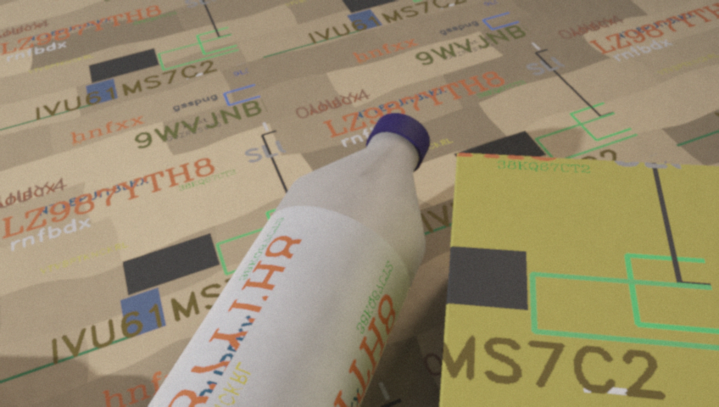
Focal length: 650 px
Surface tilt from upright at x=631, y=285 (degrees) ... 90 deg
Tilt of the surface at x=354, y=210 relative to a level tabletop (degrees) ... 18 deg
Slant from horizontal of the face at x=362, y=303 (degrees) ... 50 deg
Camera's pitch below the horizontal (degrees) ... 47 deg
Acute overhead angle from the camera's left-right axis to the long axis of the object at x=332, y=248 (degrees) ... 68 deg
